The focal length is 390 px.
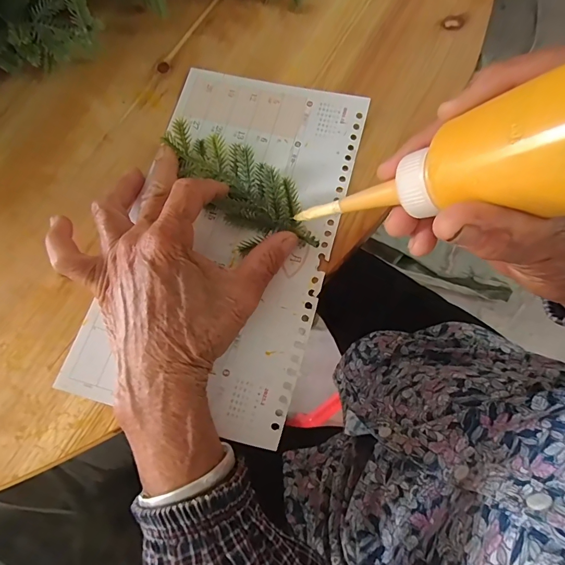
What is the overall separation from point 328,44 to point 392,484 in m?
0.37

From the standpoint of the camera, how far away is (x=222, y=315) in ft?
0.70

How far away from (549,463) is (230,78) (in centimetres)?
33.3

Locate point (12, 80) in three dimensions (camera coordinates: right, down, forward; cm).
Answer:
(-20.9, -15.7, 30.3)

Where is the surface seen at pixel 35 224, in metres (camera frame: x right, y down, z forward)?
(-0.174, -0.041, 0.275)

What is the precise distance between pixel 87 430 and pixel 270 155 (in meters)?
0.22

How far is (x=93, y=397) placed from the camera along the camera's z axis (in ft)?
0.78

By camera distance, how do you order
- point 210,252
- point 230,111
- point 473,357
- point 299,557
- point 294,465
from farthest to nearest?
point 294,465, point 473,357, point 230,111, point 210,252, point 299,557

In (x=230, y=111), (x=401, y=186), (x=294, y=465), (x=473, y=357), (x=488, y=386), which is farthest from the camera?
(x=294, y=465)

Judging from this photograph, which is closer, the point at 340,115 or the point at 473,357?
the point at 340,115

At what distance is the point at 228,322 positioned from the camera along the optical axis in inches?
8.51

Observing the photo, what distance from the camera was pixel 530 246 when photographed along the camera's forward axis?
15.1 centimetres

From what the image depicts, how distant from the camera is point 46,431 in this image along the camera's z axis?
0.23 m

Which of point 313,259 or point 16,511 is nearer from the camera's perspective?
point 313,259

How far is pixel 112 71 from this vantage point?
1.023ft

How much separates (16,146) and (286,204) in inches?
8.26

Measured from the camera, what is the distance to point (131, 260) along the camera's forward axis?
21.4 centimetres

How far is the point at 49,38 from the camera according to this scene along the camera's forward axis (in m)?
0.28

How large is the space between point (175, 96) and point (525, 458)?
35.2cm

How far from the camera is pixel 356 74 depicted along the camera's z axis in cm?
30.0

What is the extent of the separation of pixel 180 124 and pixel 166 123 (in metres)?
0.03

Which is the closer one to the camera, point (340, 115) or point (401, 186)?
point (401, 186)

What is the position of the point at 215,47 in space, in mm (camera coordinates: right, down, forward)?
(-54, -188, 312)
